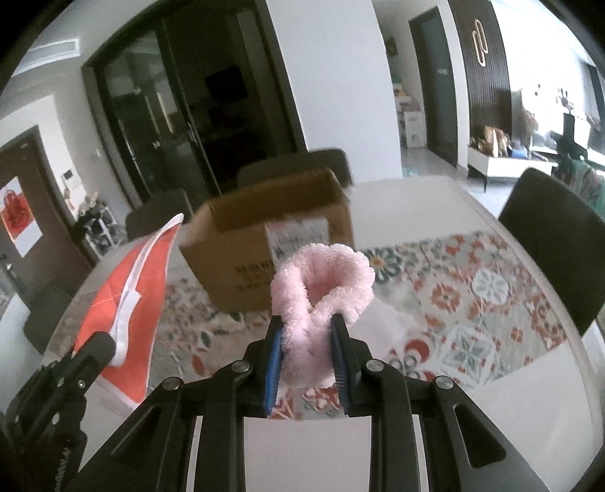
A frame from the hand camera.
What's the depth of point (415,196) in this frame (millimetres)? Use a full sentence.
The depth of point (415,196) is 534 mm.
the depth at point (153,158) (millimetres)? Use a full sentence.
The depth of point (153,158) is 1445 mm.
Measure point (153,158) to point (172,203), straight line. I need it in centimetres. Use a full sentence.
From point (153,158) to point (172,203) it is 116.8 cm.
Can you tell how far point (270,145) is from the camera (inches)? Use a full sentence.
Point (270,145) appears at a camera distance of 59.0 in.
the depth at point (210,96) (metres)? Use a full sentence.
The distance from the camera to point (210,96) is 1.217 m.
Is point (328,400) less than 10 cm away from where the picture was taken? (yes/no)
No
